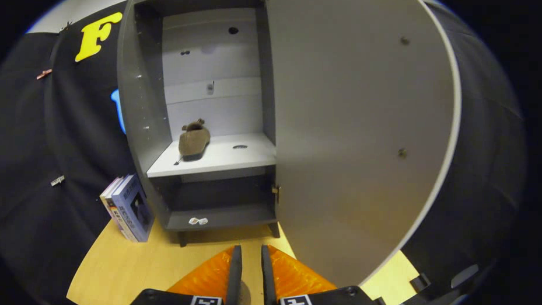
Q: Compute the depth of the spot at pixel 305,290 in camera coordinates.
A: Its depth is about 7.3 cm.
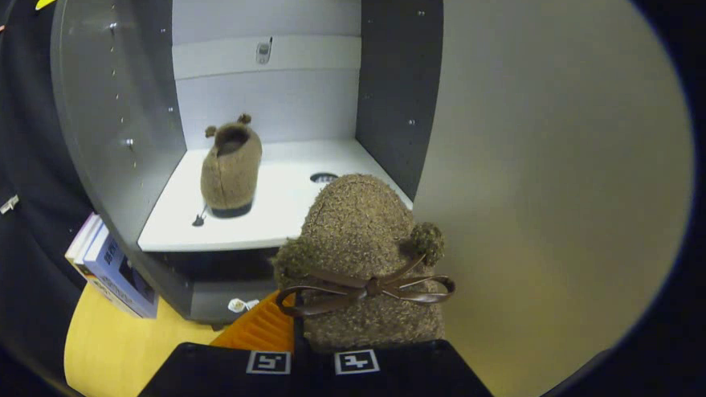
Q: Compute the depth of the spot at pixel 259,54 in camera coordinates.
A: Its depth is about 35.6 cm.
